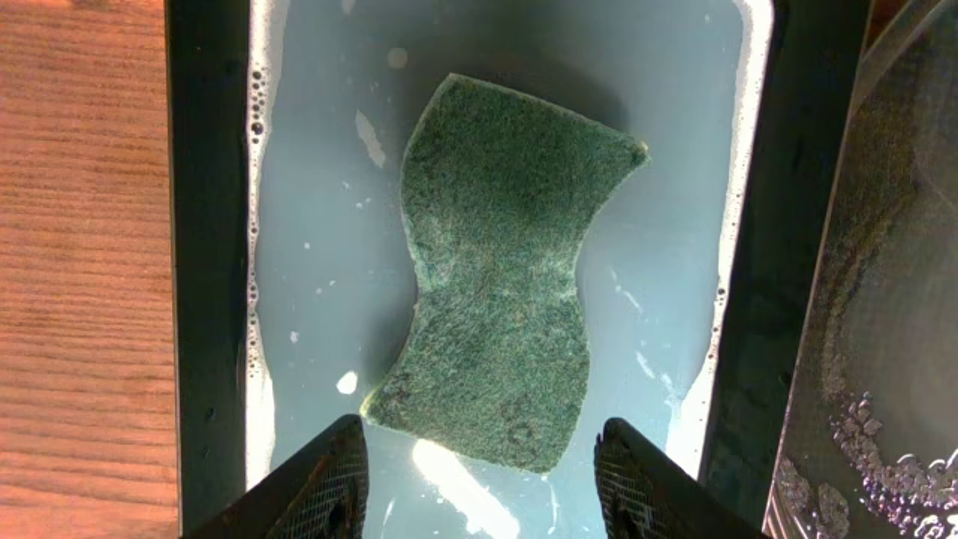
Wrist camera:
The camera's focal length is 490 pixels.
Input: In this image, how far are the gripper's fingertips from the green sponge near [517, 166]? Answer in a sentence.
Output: The green sponge near [517, 166] is located 8.2 cm from the end effector's fingertips.
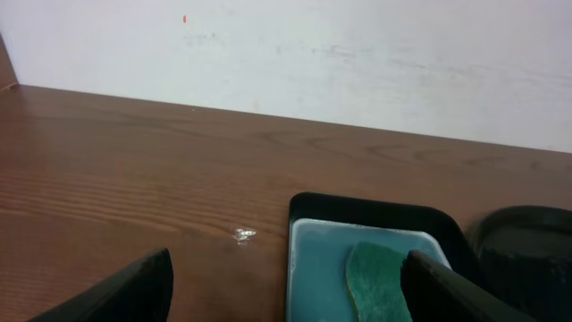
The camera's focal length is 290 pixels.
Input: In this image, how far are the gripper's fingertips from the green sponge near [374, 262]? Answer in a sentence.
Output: The green sponge near [374, 262] is located 20.1 cm from the end effector's fingertips.
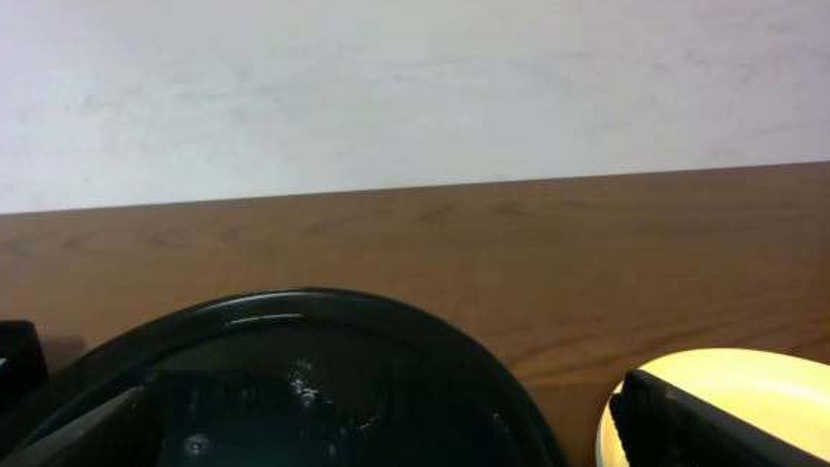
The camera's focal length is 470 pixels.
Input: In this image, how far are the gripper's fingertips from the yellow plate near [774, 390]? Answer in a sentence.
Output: The yellow plate near [774, 390] is located 29.8 cm from the end effector's fingertips.
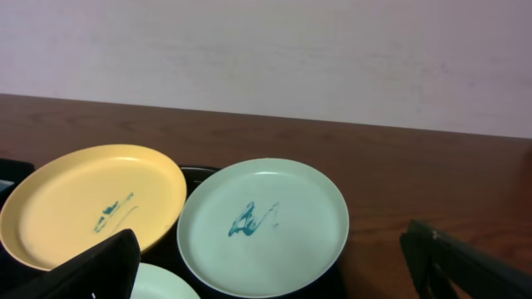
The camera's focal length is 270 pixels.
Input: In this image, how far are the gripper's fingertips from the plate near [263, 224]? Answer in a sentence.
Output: The plate near [263, 224] is located 23.5 cm from the end effector's fingertips.
